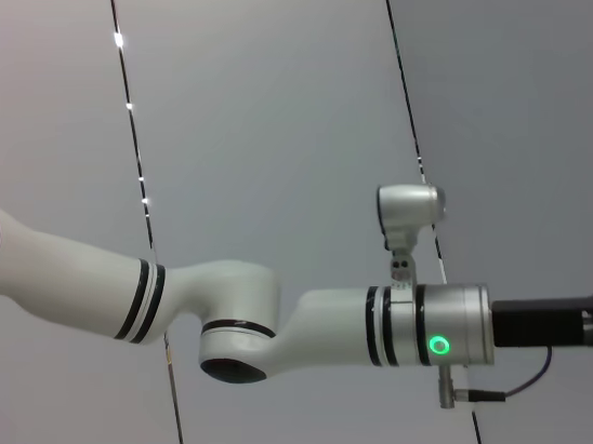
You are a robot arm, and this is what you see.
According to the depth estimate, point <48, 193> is 84.2 cm from the camera.
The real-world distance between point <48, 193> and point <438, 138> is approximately 53.2 cm.
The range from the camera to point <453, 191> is 91.4 cm.
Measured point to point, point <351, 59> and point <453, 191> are 25.4 cm apart.
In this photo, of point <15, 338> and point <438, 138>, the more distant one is point <438, 138>.
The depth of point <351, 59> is 98.1 cm.
